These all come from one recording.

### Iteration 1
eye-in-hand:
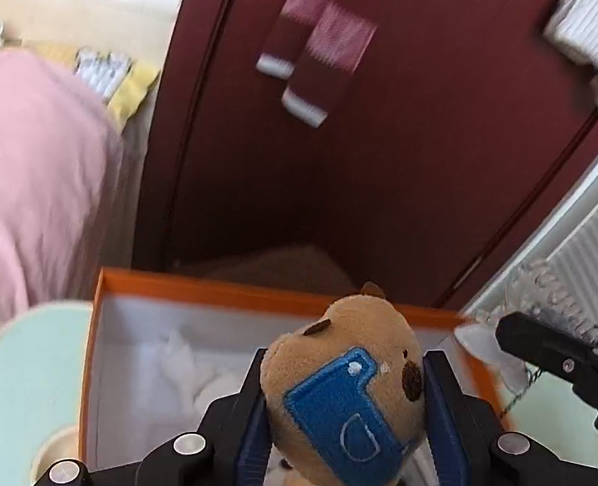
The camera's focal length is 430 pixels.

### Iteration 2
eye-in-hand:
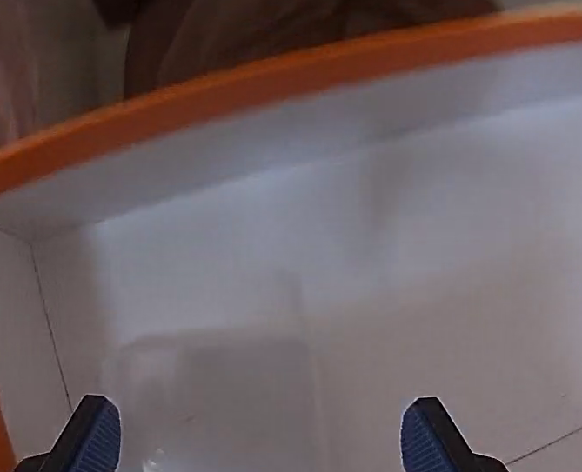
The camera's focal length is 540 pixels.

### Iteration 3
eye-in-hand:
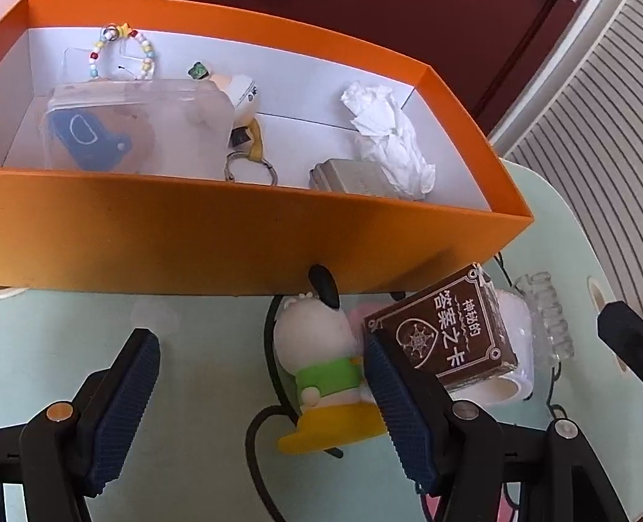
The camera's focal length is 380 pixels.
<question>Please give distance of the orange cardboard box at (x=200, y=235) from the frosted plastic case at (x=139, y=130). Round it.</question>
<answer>4 centimetres.</answer>
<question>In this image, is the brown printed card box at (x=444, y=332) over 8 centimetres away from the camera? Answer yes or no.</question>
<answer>Yes.</answer>
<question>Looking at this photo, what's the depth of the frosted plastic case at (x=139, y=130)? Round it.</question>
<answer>10 centimetres.</answer>
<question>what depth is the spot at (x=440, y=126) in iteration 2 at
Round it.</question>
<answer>18 centimetres.</answer>
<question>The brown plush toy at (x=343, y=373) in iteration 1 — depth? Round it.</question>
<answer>9 centimetres.</answer>
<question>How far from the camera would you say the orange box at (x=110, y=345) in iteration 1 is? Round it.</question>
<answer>24 centimetres.</answer>
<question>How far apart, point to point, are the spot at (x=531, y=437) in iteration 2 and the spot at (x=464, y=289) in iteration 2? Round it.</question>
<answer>6 centimetres.</answer>
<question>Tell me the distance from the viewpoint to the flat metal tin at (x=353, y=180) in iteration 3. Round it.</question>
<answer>18 centimetres.</answer>
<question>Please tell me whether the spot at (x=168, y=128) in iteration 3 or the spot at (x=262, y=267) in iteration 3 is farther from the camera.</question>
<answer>The spot at (x=262, y=267) in iteration 3.</answer>
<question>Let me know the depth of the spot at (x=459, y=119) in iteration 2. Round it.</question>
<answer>18 centimetres.</answer>
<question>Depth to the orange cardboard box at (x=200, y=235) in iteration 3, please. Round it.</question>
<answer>10 centimetres.</answer>
